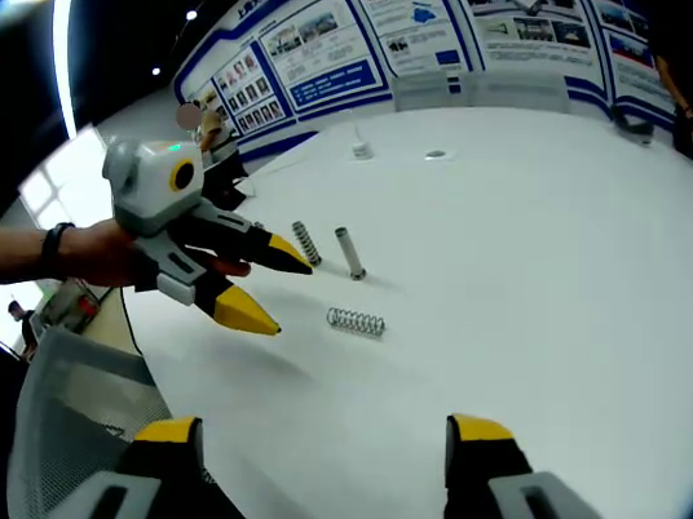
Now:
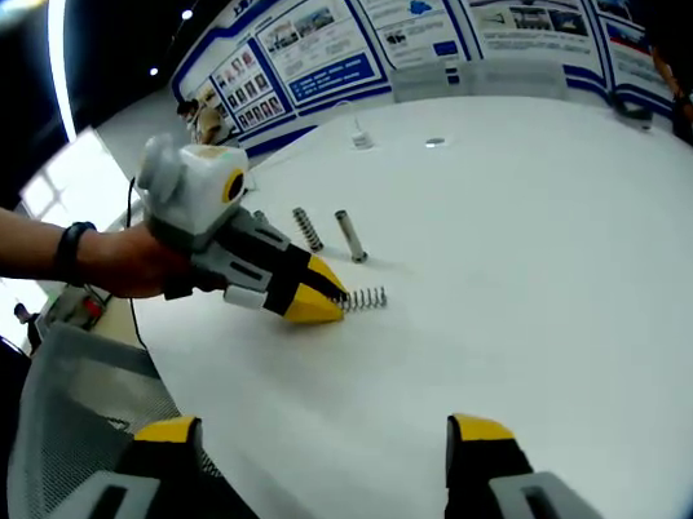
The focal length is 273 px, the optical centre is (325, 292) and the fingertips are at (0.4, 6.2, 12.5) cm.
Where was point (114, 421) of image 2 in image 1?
[109, 428]
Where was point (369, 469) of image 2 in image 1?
[364, 474]
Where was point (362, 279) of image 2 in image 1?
[361, 294]
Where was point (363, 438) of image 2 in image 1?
[360, 445]
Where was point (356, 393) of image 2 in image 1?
[353, 403]
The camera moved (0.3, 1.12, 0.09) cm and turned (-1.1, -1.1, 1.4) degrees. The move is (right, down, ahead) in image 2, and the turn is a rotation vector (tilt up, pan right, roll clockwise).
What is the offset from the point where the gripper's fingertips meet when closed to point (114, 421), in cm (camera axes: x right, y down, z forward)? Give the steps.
Same point in image 1: (109, 428)
Lens distortion: too large to triangulate
Estimated depth ≈ 20.4 cm
Right of the camera ≈ -22.9 cm
Down from the camera ≈ 14.0 cm
Offset = (right, down, depth) - fingertips = (-22.9, 14.0, 20.4) - (0.4, 6.2, 12.5) = (-23.3, 7.8, 7.9) cm
Between the fingers? no
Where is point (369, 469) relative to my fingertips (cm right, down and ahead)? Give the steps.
Same point in image 1: (364, 474)
Lens distortion: too large to triangulate
Estimated depth ≈ 13.8 cm
Right of the camera ≈ 2.7 cm
Down from the camera ≈ 10.7 cm
Offset = (right, down, depth) - fingertips = (2.7, 10.7, 13.8) - (0.4, 6.2, 12.5) = (2.3, 4.5, 1.3) cm
Between the fingers? no
